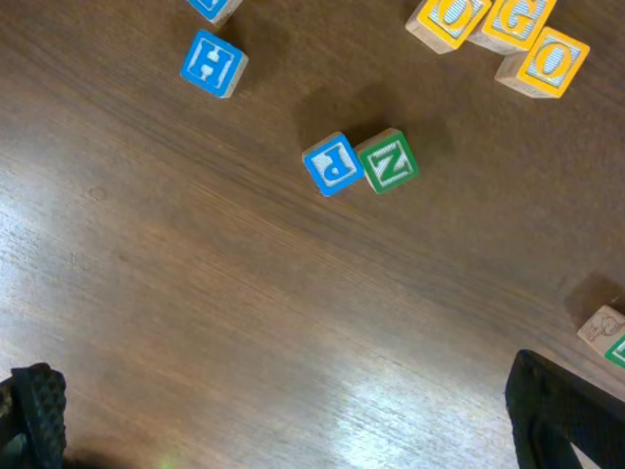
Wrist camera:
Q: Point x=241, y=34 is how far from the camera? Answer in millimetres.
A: The camera is 274 millimetres from point x=241, y=34.
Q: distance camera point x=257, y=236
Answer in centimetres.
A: I'd estimate 31.7 centimetres.
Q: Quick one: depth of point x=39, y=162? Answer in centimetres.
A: Roughly 29.5 centimetres from the viewpoint.
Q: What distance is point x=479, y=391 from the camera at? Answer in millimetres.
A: I'd estimate 362 millimetres.
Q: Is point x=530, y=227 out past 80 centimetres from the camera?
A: nope
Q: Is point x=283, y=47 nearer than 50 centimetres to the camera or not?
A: yep
